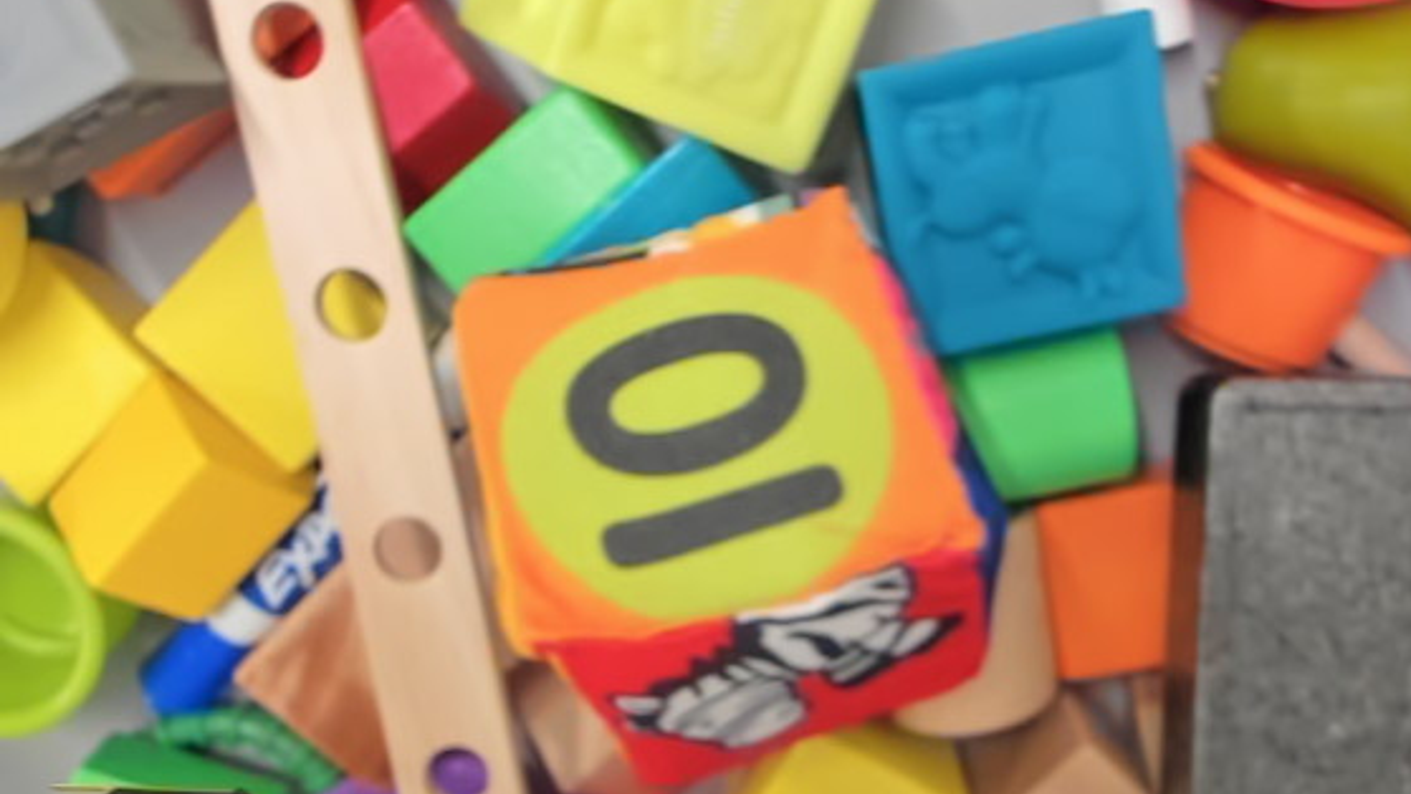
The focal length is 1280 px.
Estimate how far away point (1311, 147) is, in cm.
26.1
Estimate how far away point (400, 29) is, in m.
0.251
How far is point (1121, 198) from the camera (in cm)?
24.4
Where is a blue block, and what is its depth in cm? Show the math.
Pixel: (1020, 150)
Endpoints: (880, 216), (1173, 159)
Size in the image = sqrt((1173 - 880)**2 + (216 - 159)**2) = 298 px
Real size ~ 5.6 cm
Depth = focal length * real size / size in the image = 1280 * 5.6 / 298 = 24.1 cm
